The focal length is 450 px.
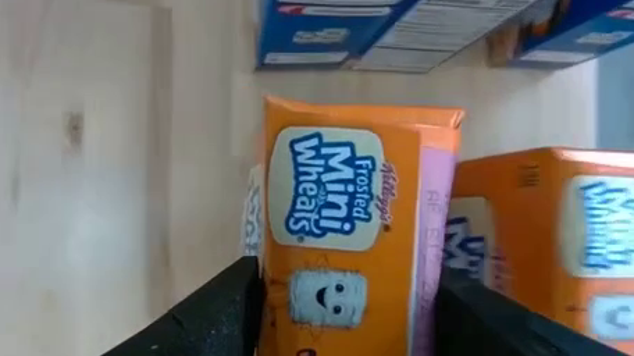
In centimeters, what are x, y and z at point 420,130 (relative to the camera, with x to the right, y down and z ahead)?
(1.9, -0.9, 8.5)

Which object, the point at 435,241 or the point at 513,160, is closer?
the point at 435,241

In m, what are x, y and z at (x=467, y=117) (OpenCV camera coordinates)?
(0.076, -0.030, 0.231)

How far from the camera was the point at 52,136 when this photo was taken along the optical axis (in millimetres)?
226

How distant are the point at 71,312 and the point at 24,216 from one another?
54 mm

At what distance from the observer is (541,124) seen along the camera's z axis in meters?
0.240

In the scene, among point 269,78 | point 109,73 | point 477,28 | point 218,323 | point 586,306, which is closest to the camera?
point 218,323

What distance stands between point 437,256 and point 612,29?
157 mm

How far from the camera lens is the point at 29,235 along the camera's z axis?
0.221m

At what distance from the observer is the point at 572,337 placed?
6.6 cm

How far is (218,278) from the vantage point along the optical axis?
8.9cm

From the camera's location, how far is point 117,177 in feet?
0.762

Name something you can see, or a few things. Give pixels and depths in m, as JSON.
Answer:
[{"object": "orange box", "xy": [339, 302], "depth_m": 0.083}, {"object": "narrow panel", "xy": [428, 248], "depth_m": 0.085}]

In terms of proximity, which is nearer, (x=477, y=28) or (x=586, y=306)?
(x=586, y=306)

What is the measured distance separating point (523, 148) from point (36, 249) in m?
0.254

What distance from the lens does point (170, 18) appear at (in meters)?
0.244

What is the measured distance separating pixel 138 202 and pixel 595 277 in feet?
0.675

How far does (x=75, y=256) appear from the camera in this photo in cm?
22.5
